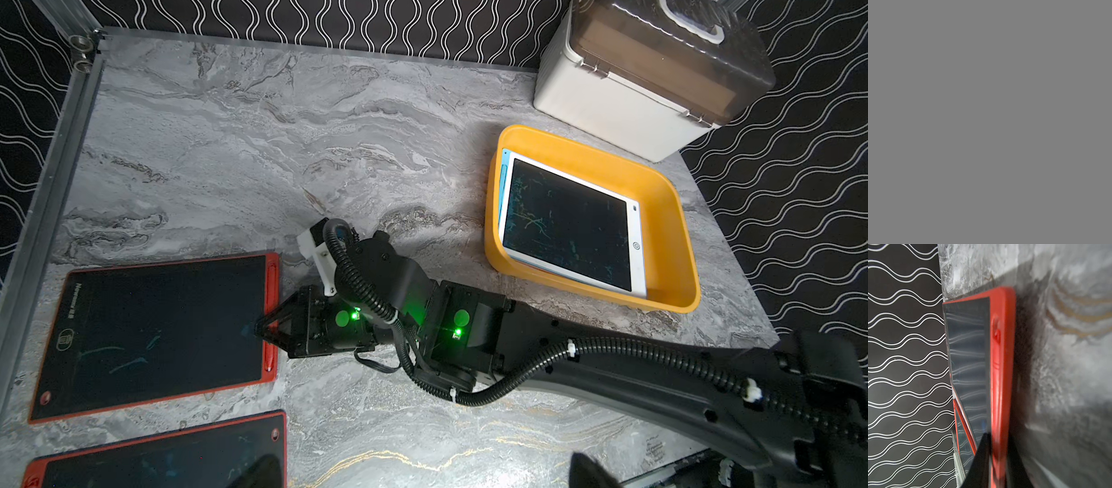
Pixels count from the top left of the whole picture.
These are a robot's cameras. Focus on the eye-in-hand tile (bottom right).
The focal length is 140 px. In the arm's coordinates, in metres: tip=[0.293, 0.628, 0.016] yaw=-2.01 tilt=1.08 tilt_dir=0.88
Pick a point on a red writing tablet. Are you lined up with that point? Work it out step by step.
Red writing tablet: pixel (1002, 362)
Where the gripper would land if it went straight down: (1007, 438)
Gap right in the picture ≈ 0.017 m (measured in the arm's xy plane; from this camera angle, the point appears left of the landing spot)
Gap up in the picture ≈ 0.058 m
Picture right, in the arm's axes = (cos(yaw), sin(yaw)) = (cos(-2.01), sin(-2.01)) = (-0.425, -0.905)
Picture up, in the arm's axes = (-sin(yaw), cos(yaw)) = (0.905, -0.425)
Move = gap right · picture right + gap up · picture up = 0.017 · (-0.425, -0.905) + 0.058 · (0.905, -0.425) = (0.045, -0.040) m
Target = tip + move = (0.293, 0.628) + (0.045, -0.040) = (0.338, 0.588) m
Distance to move = √(0.045² + (-0.040)²) = 0.060 m
Lined up (within 0.02 m)? 0.060 ≥ 0.02, so no
